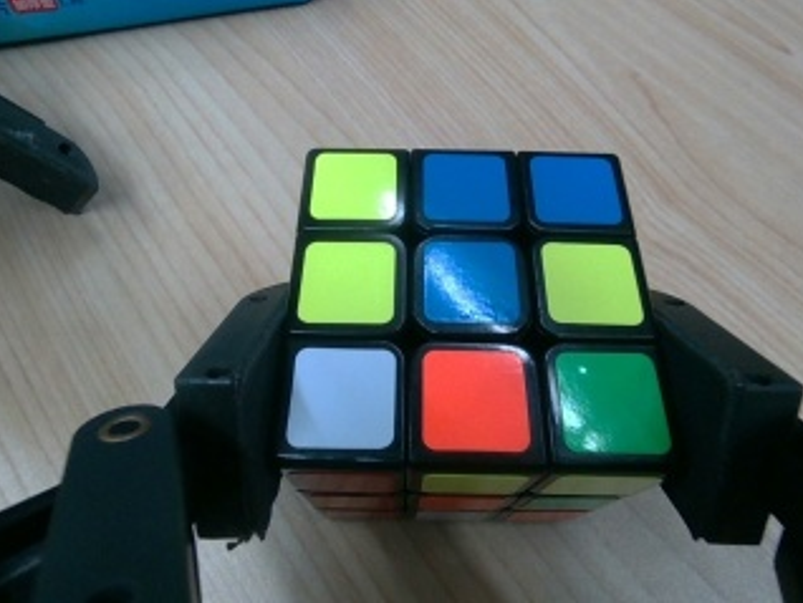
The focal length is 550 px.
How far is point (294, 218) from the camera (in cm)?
15.7
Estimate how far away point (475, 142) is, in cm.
17.3
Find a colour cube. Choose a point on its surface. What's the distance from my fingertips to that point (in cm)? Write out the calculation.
Where the fingertips would meet: at (446, 331), depth ≈ 11.2 cm
Colour cube: at (473, 407), depth ≈ 7.4 cm
Ahead = object depth - fingertip depth = 7.4 - 11.2 = -3.8 cm
Right of the fingertips ≈ 0.1 cm
Down from the fingertips ≈ 0.8 cm
Total distance = √(ahead² + right² + down²) = √((-3.8)² + 0.1² + 0.8²) = 3.9 cm
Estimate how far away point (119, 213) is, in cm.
15.6
